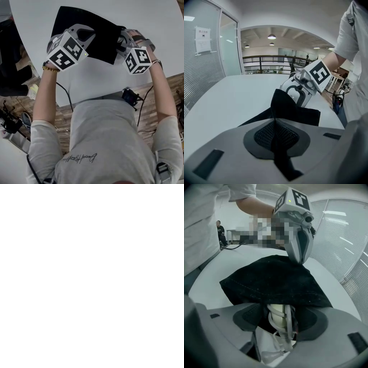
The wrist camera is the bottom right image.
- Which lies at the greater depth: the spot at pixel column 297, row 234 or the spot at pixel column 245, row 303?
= spot at pixel column 297, row 234
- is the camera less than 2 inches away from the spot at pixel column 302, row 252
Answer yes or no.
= no
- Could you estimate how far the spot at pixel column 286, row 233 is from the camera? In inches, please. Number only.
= 3.5
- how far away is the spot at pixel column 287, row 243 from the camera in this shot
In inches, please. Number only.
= 3.8
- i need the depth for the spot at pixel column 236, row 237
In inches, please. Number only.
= 84.6
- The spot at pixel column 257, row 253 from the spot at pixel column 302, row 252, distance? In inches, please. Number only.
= 13.0
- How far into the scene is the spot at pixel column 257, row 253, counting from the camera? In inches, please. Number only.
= 13.9
